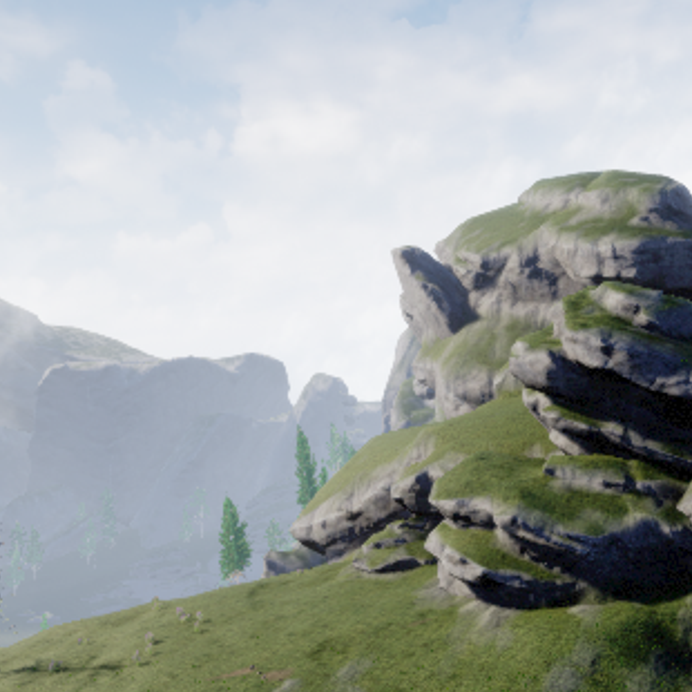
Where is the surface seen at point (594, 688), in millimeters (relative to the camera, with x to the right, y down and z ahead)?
(10670, 14028, 31261)

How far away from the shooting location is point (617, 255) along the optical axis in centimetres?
6039

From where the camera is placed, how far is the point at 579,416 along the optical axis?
4241 centimetres

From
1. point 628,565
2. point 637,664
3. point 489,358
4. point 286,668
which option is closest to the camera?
point 637,664

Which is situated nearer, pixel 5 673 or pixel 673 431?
pixel 673 431

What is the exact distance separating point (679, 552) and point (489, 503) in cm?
1026

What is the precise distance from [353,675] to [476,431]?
20427 mm

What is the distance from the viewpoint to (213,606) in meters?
50.6

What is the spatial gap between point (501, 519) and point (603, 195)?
139 feet

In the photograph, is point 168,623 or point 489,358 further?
point 489,358

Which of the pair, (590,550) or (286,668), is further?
(286,668)

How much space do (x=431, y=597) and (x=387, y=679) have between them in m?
7.19

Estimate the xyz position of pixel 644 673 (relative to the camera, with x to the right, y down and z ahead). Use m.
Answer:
(12.96, 13.73, 31.46)

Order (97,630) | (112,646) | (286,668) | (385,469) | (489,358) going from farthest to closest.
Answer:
1. (489,358)
2. (385,469)
3. (97,630)
4. (112,646)
5. (286,668)

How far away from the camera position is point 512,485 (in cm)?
4112

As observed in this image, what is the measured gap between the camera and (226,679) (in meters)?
39.2

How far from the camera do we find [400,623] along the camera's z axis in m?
40.2

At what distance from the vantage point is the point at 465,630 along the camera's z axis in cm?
3756

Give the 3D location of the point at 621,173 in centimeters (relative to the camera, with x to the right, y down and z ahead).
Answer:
(2984, -1853, 7134)

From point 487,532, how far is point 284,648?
38.5 ft

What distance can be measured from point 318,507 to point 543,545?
2781 centimetres

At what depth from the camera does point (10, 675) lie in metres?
48.1

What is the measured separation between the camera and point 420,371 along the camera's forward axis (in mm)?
81212
